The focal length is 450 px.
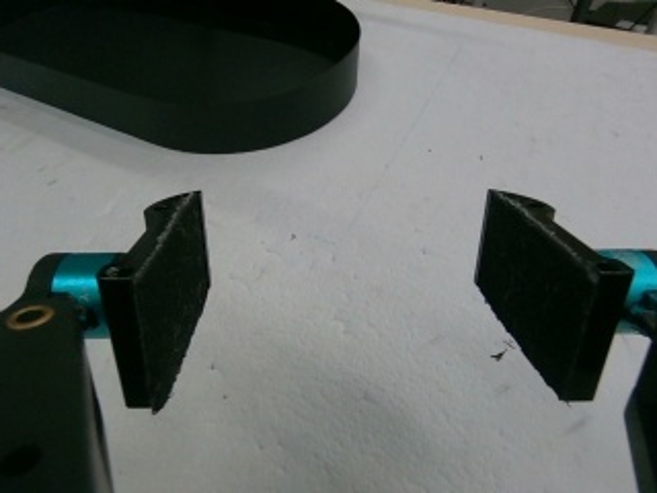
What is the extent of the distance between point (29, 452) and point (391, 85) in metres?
0.271

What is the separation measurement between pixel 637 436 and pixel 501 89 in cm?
24.3

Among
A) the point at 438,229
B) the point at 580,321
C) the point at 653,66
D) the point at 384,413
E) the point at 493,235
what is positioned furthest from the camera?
the point at 653,66

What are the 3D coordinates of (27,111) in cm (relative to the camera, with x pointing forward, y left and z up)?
(26.1, 18.3, 8.2)

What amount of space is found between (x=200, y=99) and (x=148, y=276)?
217 mm

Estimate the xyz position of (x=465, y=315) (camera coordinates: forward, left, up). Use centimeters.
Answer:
(16.7, -5.0, -2.5)

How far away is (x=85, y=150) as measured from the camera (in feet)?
0.771

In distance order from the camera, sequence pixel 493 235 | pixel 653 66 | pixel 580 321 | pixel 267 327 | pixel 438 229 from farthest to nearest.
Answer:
pixel 653 66, pixel 438 229, pixel 267 327, pixel 493 235, pixel 580 321

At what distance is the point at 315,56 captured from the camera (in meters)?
0.300

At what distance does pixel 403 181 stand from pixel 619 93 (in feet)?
0.519

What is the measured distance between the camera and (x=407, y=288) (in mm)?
175

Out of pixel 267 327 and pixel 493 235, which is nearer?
pixel 493 235

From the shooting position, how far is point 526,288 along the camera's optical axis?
3.65 inches

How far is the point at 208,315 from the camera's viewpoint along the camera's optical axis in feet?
0.544

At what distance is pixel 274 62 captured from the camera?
0.296 m

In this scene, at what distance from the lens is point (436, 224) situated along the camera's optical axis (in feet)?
0.649

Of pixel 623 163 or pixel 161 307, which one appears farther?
pixel 623 163

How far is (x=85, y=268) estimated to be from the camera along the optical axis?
0.081 m

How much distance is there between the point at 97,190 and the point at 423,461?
7.34 inches

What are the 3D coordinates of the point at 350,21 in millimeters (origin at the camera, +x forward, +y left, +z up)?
(274, -13, 138)

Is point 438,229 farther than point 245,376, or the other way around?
point 438,229

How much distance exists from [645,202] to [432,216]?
0.098 m

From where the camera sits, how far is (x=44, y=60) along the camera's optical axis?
0.303m
